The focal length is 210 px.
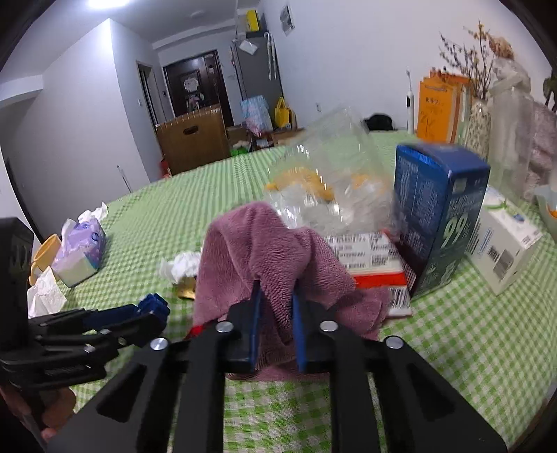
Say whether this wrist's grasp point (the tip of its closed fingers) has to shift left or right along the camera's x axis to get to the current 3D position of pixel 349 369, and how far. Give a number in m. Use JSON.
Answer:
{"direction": "right", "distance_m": 0.020}

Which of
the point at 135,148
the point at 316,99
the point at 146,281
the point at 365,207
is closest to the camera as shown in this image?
the point at 365,207

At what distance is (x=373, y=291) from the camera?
0.471ft

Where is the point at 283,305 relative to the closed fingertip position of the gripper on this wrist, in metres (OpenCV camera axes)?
(0.002, -0.001, -0.032)

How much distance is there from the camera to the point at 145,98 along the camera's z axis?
2.27 m

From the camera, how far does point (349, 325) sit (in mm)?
134

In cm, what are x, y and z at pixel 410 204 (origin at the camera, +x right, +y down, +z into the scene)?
(10.2, -2.0, 14.2)

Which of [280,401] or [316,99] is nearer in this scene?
[280,401]

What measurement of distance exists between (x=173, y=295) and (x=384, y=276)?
0.719ft

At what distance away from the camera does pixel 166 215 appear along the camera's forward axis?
1.272 ft

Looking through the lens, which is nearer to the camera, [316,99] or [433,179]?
[433,179]

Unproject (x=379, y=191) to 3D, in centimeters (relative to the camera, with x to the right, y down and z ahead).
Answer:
(7.8, -3.0, 15.0)

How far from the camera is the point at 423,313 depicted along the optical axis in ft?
0.51

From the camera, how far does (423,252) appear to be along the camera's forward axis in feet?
0.45

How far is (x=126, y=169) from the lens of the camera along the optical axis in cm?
207.7

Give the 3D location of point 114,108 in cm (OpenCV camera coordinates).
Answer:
(-186.4, -139.2, 161.3)

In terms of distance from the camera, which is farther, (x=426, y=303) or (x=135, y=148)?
(x=135, y=148)

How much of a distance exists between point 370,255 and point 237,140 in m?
3.64

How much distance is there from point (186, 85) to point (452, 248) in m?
4.62

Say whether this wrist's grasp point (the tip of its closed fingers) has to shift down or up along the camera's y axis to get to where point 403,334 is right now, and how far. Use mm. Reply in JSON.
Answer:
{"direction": "down", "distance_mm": 52}

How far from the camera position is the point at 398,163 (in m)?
0.14

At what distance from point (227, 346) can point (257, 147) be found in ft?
8.14

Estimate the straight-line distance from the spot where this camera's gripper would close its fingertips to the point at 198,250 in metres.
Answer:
0.19

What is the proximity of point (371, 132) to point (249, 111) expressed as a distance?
2051mm

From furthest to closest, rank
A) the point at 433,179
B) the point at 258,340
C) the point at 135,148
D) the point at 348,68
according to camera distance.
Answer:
the point at 135,148 → the point at 348,68 → the point at 433,179 → the point at 258,340

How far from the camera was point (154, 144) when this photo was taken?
8.382ft
